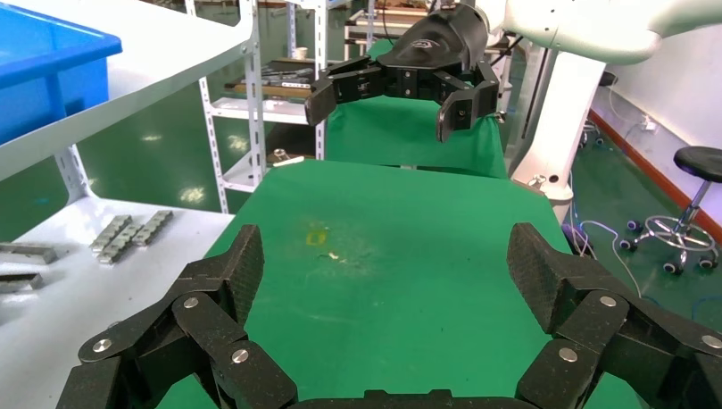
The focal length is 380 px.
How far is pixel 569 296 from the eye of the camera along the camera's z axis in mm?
116

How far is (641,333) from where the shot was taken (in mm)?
102

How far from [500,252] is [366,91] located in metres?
0.355

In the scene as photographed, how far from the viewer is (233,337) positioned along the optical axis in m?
0.092

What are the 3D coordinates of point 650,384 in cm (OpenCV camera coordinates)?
(7.3, 4.6, 10.2)

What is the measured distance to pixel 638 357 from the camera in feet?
0.330

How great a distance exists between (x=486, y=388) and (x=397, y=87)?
34.2cm

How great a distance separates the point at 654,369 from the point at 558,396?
4.3cm

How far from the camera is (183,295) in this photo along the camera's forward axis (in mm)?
107

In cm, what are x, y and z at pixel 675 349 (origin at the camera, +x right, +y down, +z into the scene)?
(7.5, 3.5, 9.6)

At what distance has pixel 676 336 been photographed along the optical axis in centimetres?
9.6

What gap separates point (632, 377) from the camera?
10.4cm

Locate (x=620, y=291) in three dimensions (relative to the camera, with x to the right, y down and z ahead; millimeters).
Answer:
(72, 24, 110)

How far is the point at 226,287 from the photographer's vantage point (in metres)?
0.115

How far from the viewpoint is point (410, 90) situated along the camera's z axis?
38.7 cm

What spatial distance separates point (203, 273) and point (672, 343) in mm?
126
